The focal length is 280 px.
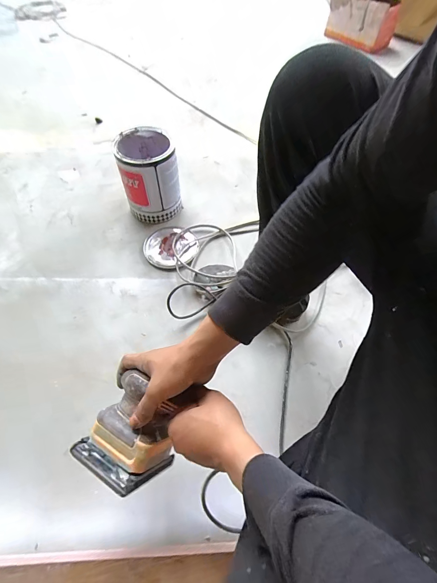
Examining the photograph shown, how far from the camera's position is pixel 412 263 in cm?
33.7

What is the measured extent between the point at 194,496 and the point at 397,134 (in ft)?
2.112

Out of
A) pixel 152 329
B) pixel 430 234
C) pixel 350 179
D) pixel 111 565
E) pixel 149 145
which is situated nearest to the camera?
pixel 350 179

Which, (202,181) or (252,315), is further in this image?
(202,181)

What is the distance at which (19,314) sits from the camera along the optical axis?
0.664 m

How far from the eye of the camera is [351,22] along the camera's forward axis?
4.269ft

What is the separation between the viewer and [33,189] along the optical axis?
88.0 cm

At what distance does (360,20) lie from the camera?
129.9 centimetres

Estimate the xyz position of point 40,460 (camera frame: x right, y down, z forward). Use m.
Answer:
(-0.326, 0.309, 0.518)

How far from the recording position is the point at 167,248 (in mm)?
797

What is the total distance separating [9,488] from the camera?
0.496 metres

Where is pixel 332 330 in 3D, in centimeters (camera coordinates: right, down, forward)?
(27.0, 9.2, 66.7)

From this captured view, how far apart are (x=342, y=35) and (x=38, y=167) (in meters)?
1.543

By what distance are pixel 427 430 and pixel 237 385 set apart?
1.239ft

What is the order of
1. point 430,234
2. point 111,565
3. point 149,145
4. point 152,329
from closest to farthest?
point 430,234 < point 111,565 < point 152,329 < point 149,145

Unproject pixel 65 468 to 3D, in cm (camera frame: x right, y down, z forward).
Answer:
(-27.9, 32.4, 51.7)

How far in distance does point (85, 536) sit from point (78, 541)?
11 millimetres

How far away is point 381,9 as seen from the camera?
1304mm

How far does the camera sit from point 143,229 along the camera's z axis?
844mm

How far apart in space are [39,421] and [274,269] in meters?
0.539

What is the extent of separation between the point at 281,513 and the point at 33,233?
883 millimetres

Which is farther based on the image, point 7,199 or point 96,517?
point 7,199

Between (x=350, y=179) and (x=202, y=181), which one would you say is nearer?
(x=350, y=179)
